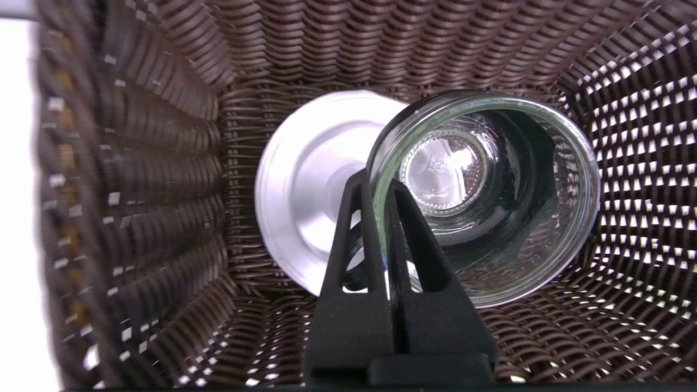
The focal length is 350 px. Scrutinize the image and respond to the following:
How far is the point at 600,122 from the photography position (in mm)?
224

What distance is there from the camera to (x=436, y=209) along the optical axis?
141mm

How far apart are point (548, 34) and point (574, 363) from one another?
16.8 cm

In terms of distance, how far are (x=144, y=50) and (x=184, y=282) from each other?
9.7 centimetres

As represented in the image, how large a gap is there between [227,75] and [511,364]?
207 millimetres

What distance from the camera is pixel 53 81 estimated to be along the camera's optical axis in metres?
0.103

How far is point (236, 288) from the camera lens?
0.199 m

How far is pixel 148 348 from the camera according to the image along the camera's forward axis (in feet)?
0.413

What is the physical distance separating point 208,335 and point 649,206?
24.9 centimetres

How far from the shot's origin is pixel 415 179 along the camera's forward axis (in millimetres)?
142

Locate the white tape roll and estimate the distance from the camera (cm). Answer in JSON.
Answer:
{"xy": [305, 185], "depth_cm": 17.8}

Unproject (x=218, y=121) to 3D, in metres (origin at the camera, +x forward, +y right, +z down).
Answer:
(0.199, -0.073, -0.044)

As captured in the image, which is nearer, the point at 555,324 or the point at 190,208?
the point at 190,208

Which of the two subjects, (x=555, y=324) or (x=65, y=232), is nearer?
(x=65, y=232)

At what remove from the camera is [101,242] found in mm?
108

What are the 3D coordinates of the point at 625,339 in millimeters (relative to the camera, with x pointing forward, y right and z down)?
(184, 147, 75)

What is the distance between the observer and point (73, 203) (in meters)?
0.103

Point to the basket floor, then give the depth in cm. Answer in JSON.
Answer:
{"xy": [136, 163], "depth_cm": 12.7}

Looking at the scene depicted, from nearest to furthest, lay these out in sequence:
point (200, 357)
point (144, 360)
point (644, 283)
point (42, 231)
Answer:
point (42, 231) → point (144, 360) → point (200, 357) → point (644, 283)
